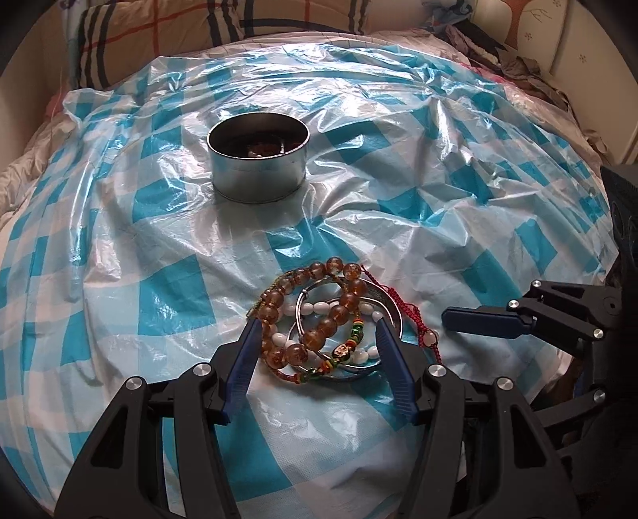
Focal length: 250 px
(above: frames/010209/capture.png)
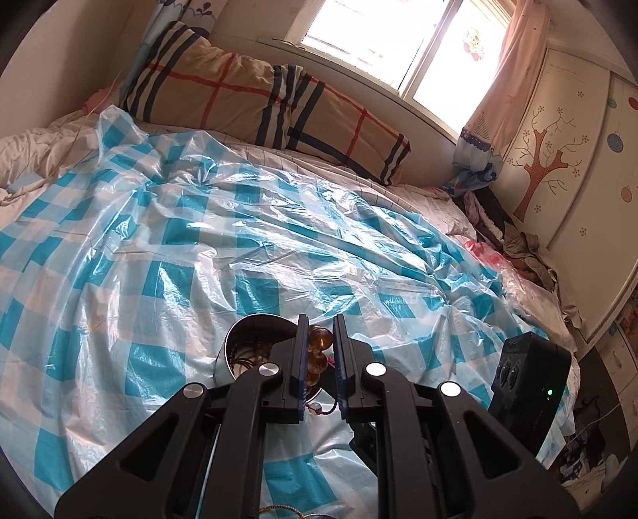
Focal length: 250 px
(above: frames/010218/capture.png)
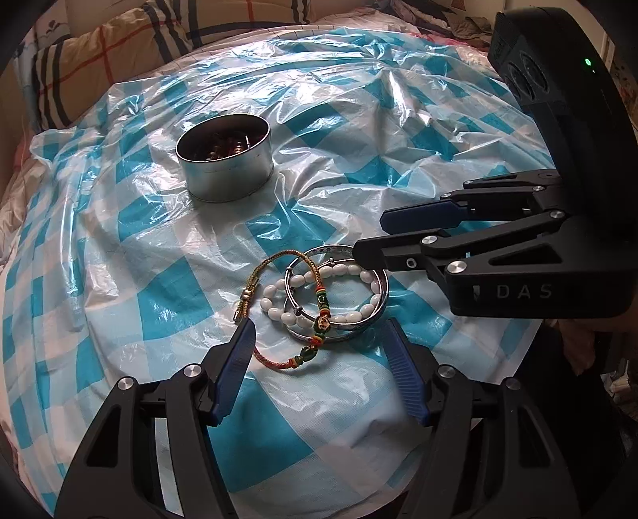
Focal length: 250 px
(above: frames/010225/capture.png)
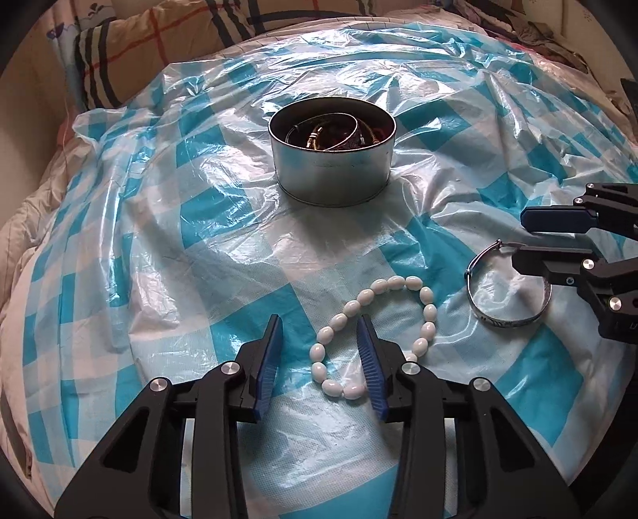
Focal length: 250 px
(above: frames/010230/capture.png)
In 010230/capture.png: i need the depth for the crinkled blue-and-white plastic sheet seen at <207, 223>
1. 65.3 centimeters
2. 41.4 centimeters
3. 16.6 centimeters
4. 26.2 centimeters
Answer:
3
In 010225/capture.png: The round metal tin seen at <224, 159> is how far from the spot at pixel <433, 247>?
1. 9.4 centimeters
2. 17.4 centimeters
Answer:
2
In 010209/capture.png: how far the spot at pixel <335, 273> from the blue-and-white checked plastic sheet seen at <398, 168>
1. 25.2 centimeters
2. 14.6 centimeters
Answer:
2
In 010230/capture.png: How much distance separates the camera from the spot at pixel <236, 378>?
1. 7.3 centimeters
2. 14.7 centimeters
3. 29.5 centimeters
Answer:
1
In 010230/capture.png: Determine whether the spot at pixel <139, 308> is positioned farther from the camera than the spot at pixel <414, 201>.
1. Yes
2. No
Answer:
2
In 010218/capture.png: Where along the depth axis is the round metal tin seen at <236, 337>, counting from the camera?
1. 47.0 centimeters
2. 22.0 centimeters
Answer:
2
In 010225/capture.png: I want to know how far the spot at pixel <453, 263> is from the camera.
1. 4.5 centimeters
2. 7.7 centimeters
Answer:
2
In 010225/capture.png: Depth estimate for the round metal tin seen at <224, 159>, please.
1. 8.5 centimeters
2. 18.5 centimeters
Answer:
2
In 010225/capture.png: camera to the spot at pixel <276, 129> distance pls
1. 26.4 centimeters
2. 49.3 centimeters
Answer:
1
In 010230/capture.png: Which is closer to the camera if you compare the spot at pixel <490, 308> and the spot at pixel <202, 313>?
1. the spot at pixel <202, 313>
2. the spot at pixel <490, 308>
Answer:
2
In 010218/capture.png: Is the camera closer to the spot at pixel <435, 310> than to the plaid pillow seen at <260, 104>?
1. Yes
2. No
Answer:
1
